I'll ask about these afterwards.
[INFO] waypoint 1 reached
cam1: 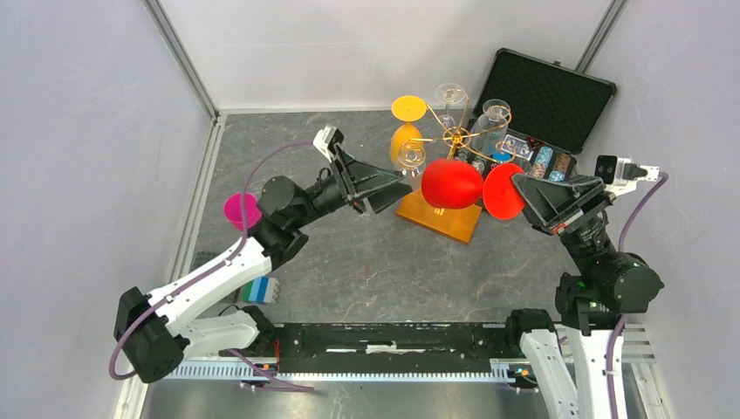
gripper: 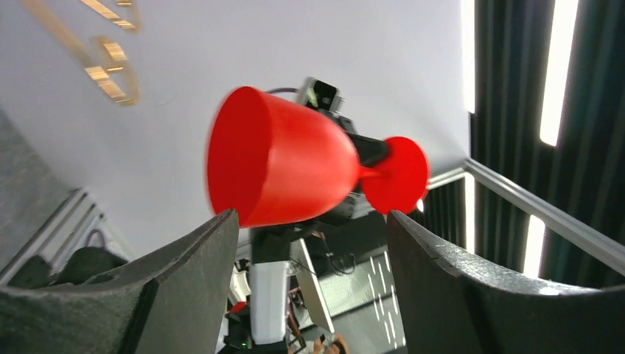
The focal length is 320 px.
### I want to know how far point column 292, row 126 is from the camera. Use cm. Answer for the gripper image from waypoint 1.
around 17.5 cm

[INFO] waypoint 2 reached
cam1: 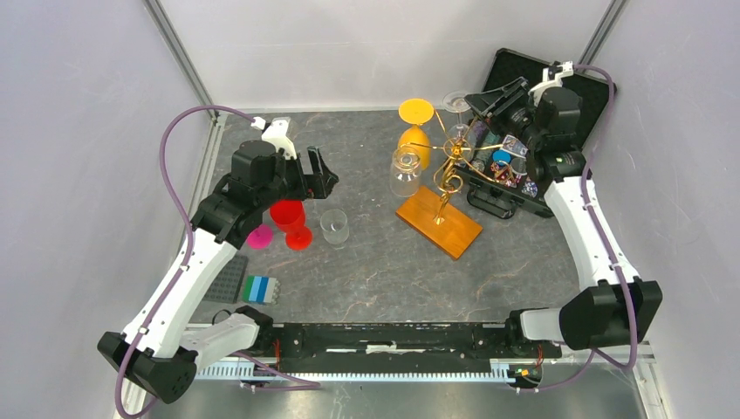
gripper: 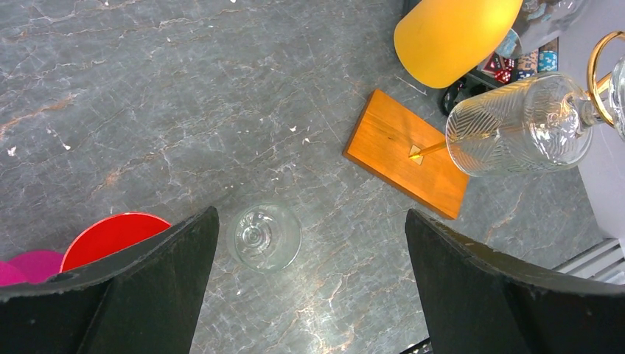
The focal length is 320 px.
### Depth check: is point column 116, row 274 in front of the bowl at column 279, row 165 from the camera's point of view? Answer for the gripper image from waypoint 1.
yes

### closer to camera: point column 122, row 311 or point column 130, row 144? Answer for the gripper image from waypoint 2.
point column 122, row 311

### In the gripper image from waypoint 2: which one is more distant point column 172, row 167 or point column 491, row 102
point column 172, row 167

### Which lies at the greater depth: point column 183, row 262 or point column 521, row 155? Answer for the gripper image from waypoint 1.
point column 521, row 155

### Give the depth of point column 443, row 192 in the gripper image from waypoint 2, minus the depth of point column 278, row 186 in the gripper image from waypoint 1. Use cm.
33.3 cm

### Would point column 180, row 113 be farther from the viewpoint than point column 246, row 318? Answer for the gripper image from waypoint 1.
yes

